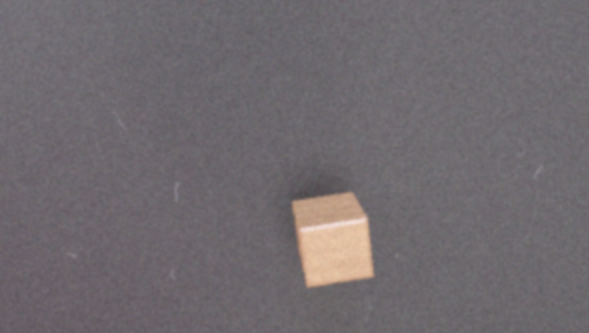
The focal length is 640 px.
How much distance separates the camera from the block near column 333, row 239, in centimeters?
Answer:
Approx. 29.0 cm
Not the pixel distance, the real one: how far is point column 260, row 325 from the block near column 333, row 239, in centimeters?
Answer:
Approx. 8.7 cm
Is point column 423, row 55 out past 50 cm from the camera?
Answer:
No
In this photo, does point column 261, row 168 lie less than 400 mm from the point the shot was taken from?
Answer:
Yes
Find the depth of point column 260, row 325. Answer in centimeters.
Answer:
Approx. 34.8 cm
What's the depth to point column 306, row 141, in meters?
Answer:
Approx. 0.325 m
